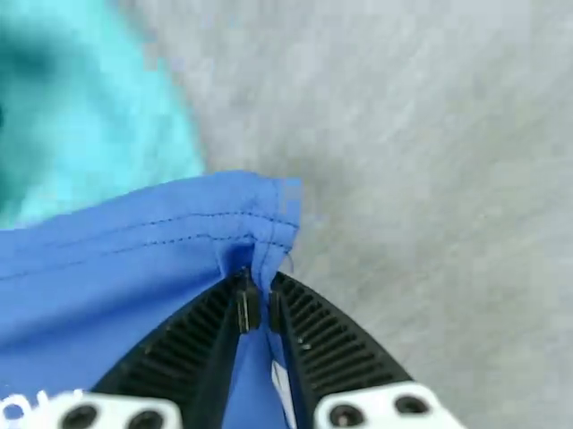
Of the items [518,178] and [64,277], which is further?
[518,178]

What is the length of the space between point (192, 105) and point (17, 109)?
6.2 cm

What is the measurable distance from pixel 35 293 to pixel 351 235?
0.126 m

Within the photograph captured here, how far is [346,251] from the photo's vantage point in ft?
0.582

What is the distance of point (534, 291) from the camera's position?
7.57 inches

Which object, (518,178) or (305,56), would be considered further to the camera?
(518,178)

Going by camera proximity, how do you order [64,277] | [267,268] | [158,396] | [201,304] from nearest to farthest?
[158,396], [201,304], [267,268], [64,277]

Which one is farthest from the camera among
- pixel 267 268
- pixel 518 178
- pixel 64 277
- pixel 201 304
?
pixel 518 178

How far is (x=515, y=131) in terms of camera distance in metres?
0.169

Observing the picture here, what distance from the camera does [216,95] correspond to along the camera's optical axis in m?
0.153

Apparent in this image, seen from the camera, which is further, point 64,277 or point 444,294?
point 444,294

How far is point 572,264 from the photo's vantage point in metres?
0.190

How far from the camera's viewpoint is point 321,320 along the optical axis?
4.07 inches

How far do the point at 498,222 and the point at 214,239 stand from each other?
0.124 metres

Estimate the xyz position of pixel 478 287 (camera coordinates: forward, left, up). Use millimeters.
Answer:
(189, -93, -35)

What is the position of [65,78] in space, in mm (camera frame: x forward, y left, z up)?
(146, 75, 47)

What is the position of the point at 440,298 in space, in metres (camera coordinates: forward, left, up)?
(0.188, -0.075, -0.041)

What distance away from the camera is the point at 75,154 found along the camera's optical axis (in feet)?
0.506

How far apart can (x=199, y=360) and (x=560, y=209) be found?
0.173m

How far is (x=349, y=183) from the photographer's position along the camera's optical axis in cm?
16.9

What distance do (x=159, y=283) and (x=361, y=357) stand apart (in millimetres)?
90

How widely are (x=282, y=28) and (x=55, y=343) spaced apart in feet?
0.481

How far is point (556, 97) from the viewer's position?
0.166m
